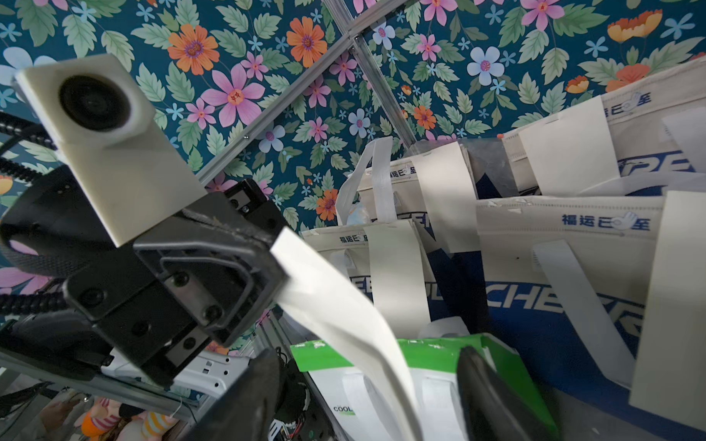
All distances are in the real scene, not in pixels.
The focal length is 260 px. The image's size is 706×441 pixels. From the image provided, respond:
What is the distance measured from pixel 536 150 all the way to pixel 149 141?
33.6 centimetres

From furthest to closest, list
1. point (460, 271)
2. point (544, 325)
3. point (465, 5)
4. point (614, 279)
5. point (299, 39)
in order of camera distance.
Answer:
point (299, 39) → point (465, 5) → point (460, 271) → point (544, 325) → point (614, 279)

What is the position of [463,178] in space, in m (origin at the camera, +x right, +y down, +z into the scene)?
(0.137, -0.048, 0.315)

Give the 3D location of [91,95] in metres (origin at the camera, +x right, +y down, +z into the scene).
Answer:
(-0.115, -0.051, 0.116)

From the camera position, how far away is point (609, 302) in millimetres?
205

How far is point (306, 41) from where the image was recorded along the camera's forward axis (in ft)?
2.309

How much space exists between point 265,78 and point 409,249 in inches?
23.75

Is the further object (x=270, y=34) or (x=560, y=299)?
(x=270, y=34)

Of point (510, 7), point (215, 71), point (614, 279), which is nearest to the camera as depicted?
point (614, 279)

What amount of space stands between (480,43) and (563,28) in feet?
0.511

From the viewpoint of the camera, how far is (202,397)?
0.726 meters

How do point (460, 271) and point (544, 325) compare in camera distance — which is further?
point (460, 271)

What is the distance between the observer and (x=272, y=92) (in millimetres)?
682

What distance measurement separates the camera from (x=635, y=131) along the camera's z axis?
0.794ft

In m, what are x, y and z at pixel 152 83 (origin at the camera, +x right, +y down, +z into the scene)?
(-0.427, -0.273, 0.557)

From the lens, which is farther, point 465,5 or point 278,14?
point 278,14

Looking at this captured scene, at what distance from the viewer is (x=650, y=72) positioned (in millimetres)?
410

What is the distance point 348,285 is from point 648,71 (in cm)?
64.5

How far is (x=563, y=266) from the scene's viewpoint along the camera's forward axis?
21.2 cm

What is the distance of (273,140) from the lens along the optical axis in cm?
71.1

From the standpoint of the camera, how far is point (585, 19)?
0.420 metres

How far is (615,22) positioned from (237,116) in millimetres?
763

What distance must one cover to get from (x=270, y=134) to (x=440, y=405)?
0.677 metres
